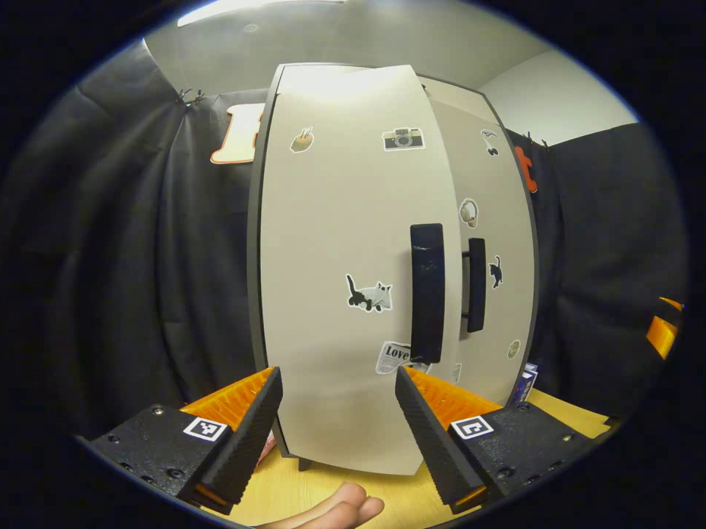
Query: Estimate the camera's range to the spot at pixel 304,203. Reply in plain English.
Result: Along the camera's viewing axis, the spot at pixel 304,203 is 27.6 cm out.
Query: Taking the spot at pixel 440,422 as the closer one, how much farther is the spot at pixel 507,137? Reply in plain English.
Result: Depth-wise, the spot at pixel 507,137 exceeds the spot at pixel 440,422 by 28.5 cm.
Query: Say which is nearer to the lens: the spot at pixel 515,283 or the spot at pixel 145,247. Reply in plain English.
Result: For the spot at pixel 515,283 versus the spot at pixel 145,247, closer to the camera is the spot at pixel 515,283.
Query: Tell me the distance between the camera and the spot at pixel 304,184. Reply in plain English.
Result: Seen from the camera, the spot at pixel 304,184 lies at a depth of 27.7 cm.
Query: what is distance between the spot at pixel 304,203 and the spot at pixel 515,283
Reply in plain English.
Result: The distance separating the spot at pixel 304,203 and the spot at pixel 515,283 is roughly 37.0 cm.
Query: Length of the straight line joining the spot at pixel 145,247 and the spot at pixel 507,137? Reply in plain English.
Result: The vector from the spot at pixel 145,247 to the spot at pixel 507,137 has a length of 95.3 cm.
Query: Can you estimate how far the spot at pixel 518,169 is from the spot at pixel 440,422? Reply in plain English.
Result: The estimated distance from the spot at pixel 518,169 to the spot at pixel 440,422 is 51.1 cm.
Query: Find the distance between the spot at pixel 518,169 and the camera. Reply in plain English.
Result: From where the picture was taken, the spot at pixel 518,169 is about 35.6 cm away.
